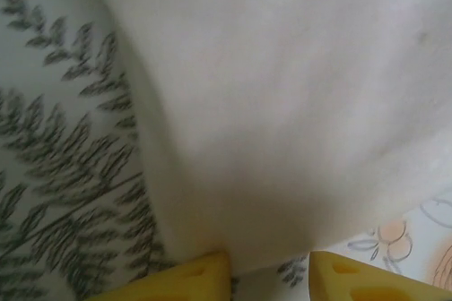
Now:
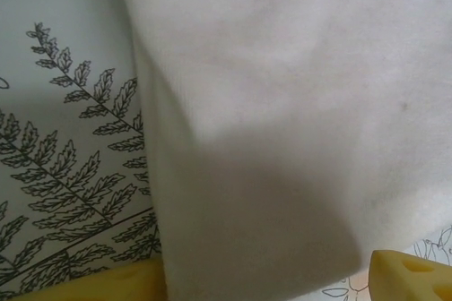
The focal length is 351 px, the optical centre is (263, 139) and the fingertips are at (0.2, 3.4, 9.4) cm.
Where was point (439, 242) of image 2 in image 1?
out of view
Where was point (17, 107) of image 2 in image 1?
out of view
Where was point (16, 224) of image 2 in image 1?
[16, 192]
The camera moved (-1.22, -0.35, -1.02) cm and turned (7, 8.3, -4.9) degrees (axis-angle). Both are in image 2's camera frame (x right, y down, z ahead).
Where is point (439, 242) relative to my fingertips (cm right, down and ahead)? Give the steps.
Same point in image 1: out of view, so can't triangulate
Estimated depth ≈ 14.1 cm
Right of the camera = (x − centre x) × depth / focal length = (439 − 263) × 14.1 / 351 = 7.1 cm
Down from the camera = (y − centre y) × depth / focal length = (242 − 139) × 14.1 / 351 = 4.1 cm
From the fingertips = (right, down, depth) − fingertips = (7.1, 4.1, 14.1) − (0.2, 3.4, 9.4) = (6.9, 0.7, 4.7) cm
Between the fingers? no
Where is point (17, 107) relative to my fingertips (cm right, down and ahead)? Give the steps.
Same point in image 1: out of view, so can't triangulate
Estimated depth ≈ 7.9 cm
Right of the camera = (x − centre x) × depth / focal length = (17 − 263) × 7.9 / 351 = -5.5 cm
Down from the camera = (y − centre y) × depth / focal length = (107 − 139) × 7.9 / 351 = -0.7 cm
From the fingertips = (right, down, depth) − fingertips = (-5.5, -0.7, 7.9) − (0.2, 3.4, 9.4) = (-5.7, -4.1, -1.5) cm
Between the fingers? no
